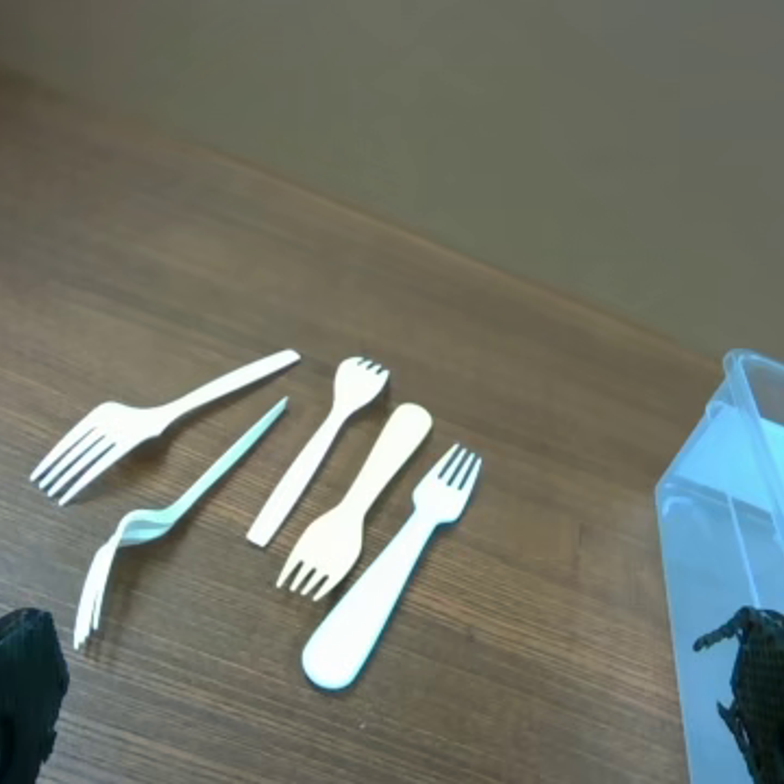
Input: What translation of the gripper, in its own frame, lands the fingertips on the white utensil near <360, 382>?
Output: left by 0.024 metres; down by 0.102 metres; forward by 0.300 metres
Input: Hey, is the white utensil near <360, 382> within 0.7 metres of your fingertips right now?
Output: yes
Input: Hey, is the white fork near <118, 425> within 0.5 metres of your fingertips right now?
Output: yes
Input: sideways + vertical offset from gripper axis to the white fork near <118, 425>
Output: left by 0.126 metres; down by 0.079 metres
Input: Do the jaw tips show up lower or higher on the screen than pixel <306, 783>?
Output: higher
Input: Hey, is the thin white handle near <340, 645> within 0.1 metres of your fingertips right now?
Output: no
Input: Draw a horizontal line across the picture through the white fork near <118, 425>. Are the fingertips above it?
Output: no
